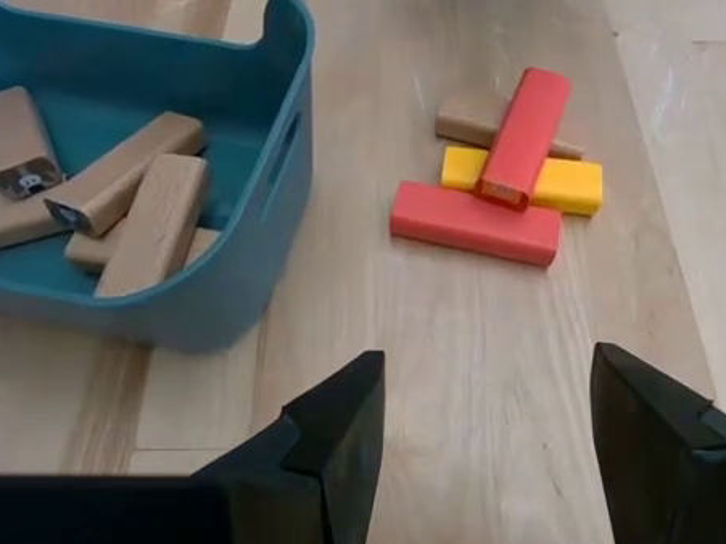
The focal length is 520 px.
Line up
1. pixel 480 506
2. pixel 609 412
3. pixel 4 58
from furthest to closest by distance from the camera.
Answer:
pixel 4 58 → pixel 480 506 → pixel 609 412

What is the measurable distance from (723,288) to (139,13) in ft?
1.180

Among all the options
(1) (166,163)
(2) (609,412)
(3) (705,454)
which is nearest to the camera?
(3) (705,454)

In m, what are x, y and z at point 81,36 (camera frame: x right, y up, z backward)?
(-0.131, 0.110, -0.257)

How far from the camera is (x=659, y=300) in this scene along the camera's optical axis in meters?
0.219

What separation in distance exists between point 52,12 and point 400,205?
0.870ft

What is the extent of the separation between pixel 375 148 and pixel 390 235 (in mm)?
53

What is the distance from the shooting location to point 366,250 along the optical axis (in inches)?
9.54

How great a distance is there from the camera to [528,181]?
220 mm

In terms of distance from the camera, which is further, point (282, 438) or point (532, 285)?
point (532, 285)

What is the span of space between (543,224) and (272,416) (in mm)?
140

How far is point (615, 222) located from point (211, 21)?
10.31 inches

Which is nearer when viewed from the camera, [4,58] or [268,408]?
[268,408]

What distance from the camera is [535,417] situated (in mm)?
200

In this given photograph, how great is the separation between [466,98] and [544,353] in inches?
5.34

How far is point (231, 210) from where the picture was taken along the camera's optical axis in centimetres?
25.5

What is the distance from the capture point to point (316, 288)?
0.235m

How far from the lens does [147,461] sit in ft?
0.673

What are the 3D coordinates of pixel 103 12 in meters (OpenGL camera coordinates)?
(-0.158, 0.160, -0.336)

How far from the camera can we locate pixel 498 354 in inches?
8.39

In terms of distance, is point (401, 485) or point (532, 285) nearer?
point (401, 485)

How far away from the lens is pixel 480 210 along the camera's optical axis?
23.0 centimetres

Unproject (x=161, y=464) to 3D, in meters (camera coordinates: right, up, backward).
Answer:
(-0.076, -0.073, -0.204)
